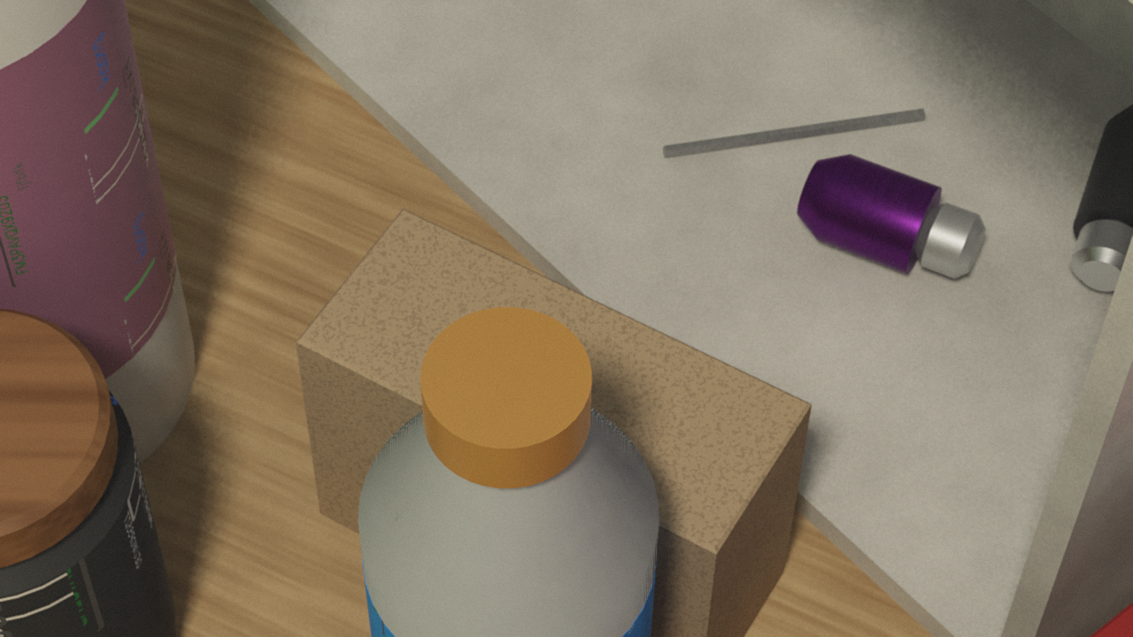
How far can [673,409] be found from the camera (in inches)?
20.14

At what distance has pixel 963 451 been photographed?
1.916 feet

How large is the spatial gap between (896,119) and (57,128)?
0.24m

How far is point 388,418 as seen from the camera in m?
0.53

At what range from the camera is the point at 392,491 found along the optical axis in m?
0.45

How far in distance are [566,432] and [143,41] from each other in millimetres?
293

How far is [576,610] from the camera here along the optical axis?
0.44 m

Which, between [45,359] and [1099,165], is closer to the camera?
[45,359]

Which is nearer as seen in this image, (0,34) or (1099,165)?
(0,34)

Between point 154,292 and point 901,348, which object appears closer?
point 154,292

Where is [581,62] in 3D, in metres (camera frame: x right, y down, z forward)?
(0.004, -0.069, 0.655)

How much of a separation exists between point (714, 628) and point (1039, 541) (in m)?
0.07

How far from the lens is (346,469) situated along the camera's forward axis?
1.819ft

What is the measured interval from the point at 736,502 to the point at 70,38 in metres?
0.16

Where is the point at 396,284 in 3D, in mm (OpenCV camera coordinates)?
(-37, -7, 530)

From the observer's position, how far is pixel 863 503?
0.57 m

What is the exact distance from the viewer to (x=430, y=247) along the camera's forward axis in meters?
0.54
